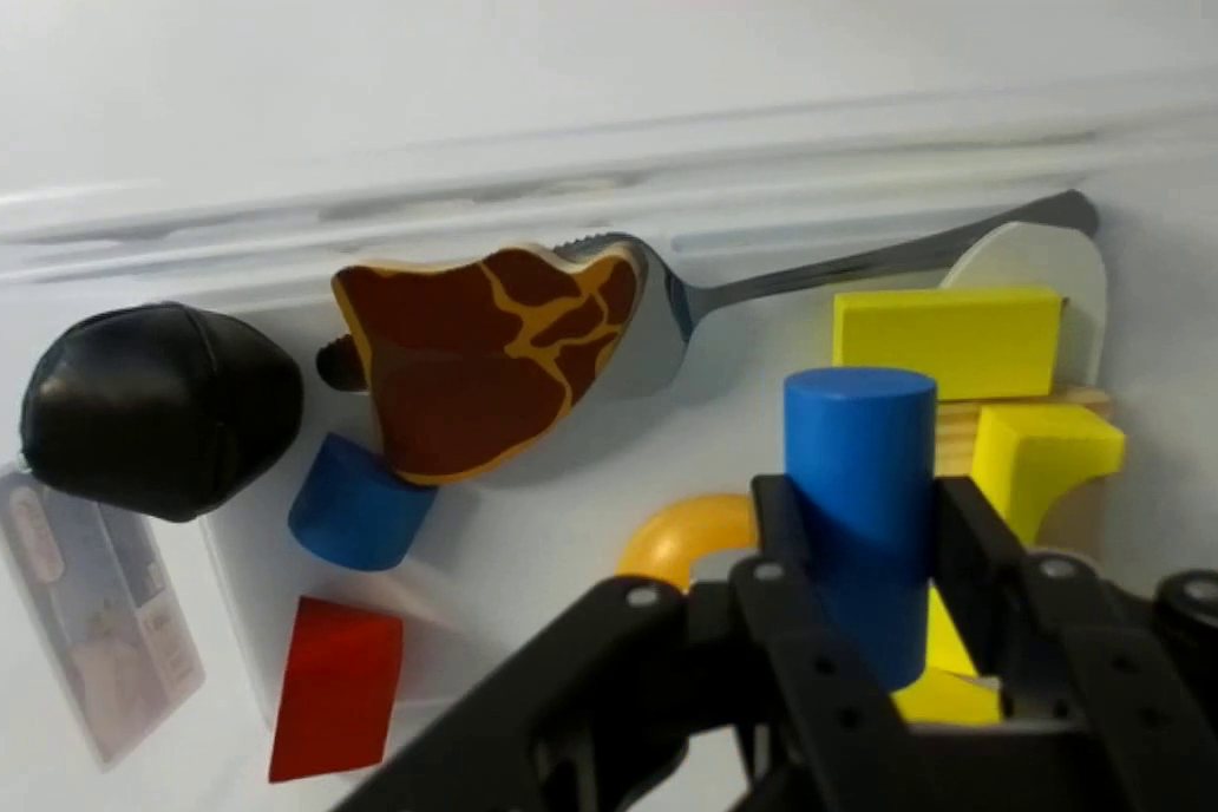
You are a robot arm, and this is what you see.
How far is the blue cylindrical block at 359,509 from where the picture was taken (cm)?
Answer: 26 centimeters
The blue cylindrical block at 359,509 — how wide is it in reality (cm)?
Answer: 4 centimeters
